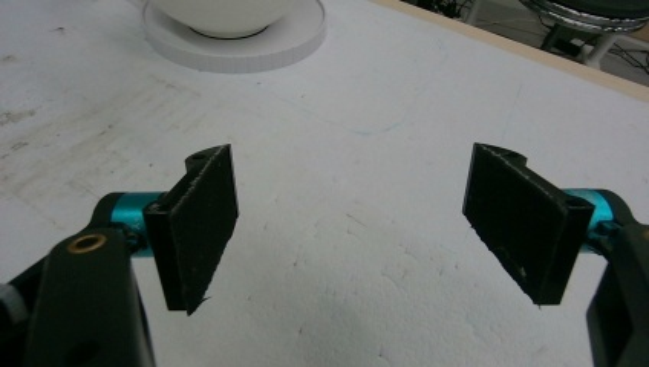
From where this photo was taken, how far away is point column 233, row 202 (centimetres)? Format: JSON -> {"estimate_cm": 11.1}
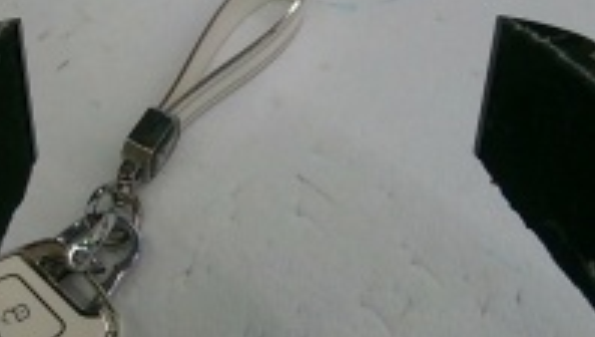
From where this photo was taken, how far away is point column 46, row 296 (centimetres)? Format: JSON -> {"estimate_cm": 14.8}
